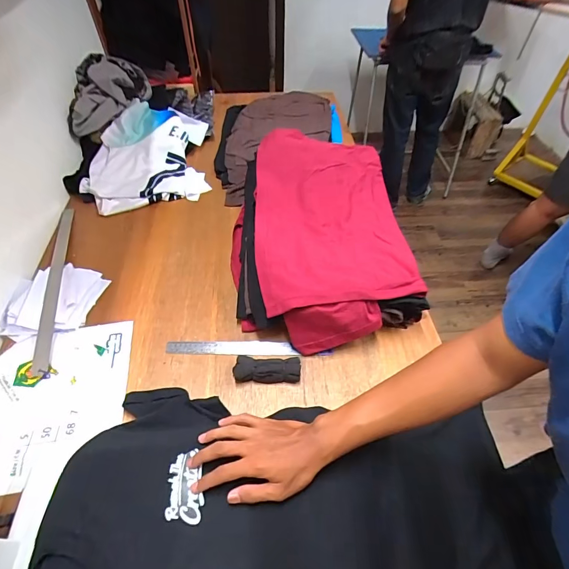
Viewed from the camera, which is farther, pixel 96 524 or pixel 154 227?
pixel 154 227

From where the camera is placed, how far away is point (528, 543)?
21.84 inches

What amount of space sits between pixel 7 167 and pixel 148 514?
897 millimetres

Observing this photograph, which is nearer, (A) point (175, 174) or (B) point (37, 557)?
(B) point (37, 557)

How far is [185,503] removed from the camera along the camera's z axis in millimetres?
452

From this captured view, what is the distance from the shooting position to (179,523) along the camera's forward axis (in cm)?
44.3

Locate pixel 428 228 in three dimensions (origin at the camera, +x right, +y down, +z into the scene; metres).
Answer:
(0.903, -0.354, 2.199)

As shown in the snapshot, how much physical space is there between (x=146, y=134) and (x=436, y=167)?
6.895 ft

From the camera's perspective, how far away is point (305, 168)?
0.894 m

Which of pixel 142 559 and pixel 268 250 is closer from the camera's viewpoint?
pixel 142 559

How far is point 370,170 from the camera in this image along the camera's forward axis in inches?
37.61

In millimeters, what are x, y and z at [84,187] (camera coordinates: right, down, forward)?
(-552, -268, 966)

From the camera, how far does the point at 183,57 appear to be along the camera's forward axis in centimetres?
136.0

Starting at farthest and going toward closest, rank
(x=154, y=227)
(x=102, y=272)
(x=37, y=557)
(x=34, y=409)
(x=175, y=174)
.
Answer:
1. (x=175, y=174)
2. (x=154, y=227)
3. (x=102, y=272)
4. (x=34, y=409)
5. (x=37, y=557)

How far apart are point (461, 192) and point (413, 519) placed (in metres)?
2.519

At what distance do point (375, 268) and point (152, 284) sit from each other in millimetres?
501

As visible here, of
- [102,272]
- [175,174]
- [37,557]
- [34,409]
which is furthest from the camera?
[175,174]

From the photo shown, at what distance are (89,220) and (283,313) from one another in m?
0.641

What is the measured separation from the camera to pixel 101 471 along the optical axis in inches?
18.99

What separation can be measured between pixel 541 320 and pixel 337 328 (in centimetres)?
37.5

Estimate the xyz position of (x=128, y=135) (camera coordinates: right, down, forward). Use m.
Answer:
(-0.462, -0.441, 1.038)

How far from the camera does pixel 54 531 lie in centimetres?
42.6

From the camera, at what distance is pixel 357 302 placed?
0.653m
